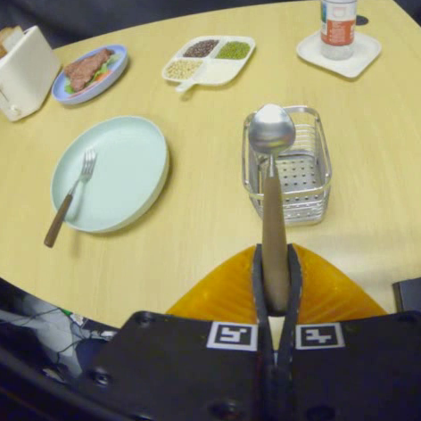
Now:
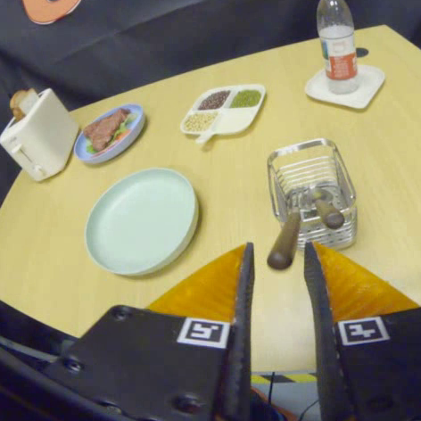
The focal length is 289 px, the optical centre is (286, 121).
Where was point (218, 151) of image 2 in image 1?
[196, 102]
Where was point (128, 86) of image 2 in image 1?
[116, 26]
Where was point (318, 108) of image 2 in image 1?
[307, 70]
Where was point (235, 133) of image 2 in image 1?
[216, 85]
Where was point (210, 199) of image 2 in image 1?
[181, 154]
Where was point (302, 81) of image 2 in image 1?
[295, 40]
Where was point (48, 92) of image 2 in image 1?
[34, 29]
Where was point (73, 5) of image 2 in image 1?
out of view
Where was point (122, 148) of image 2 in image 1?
[100, 90]
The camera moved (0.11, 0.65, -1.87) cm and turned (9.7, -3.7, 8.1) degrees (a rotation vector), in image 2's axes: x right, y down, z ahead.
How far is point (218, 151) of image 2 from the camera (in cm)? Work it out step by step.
Same point in image 1: (196, 102)
Lens distortion: too large to triangulate
Estimated depth ≈ 48.3 cm
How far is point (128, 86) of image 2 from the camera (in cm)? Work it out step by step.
Same point in image 1: (116, 26)
Lens distortion: too large to triangulate
Estimated depth ≈ 92.8 cm
